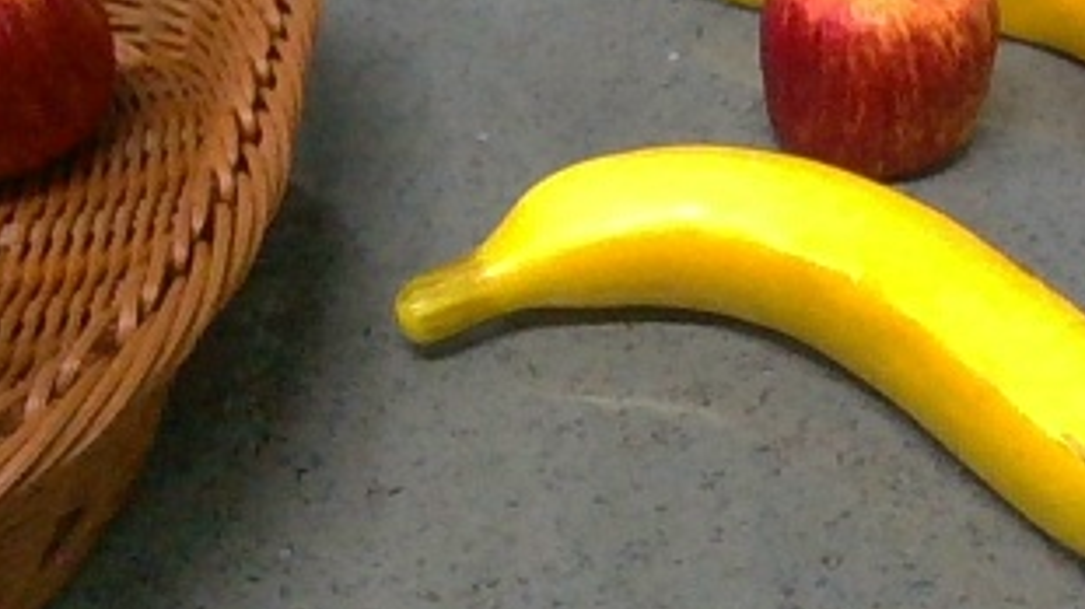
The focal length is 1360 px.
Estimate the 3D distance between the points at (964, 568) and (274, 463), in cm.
15.6
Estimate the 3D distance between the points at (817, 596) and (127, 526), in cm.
14.7
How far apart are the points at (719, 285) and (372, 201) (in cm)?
12.5
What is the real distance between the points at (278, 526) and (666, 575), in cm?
8.6
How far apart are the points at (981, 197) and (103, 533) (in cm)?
24.4
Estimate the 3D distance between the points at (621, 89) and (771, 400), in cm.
15.2
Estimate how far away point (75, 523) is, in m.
0.27
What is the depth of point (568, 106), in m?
0.43
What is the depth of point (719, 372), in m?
0.33
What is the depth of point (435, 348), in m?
0.34
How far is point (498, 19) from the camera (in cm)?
48.8
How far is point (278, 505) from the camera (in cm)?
29.9
